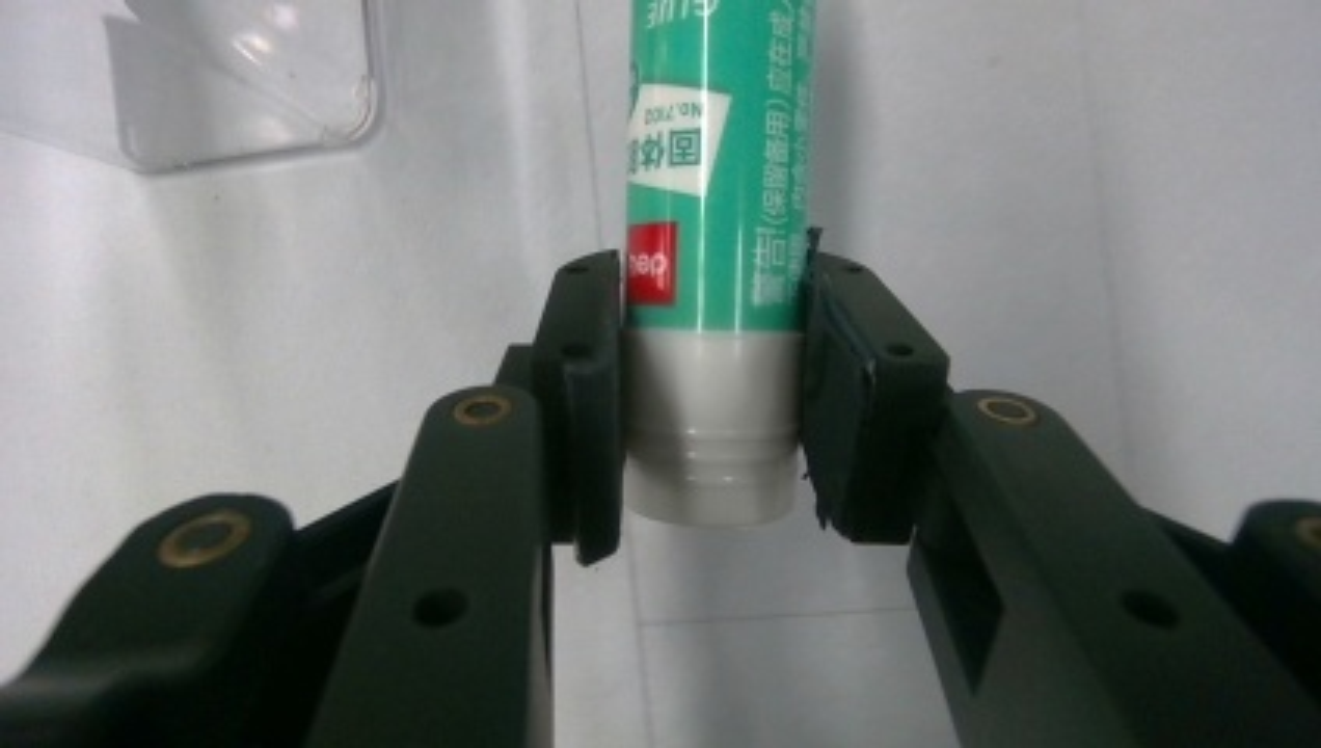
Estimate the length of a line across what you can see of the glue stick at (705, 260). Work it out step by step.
Actual size ≈ 2.1 cm
Opposite edges: (626, 257), (800, 264)
Size in the image = √((800 − 626)² + (264 − 257)²) = 174 px
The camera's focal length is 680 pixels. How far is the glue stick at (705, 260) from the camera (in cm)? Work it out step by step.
Depth = focal length × actual size / size in the image = 680 × 2.1 / 174 = 8.2 cm
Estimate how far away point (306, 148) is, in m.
0.138
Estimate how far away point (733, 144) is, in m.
0.077
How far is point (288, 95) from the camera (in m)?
0.139
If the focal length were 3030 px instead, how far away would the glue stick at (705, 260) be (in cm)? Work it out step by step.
Depth = focal length × actual size / size in the image = 3030 × 2.1 / 174 = 36.6 cm
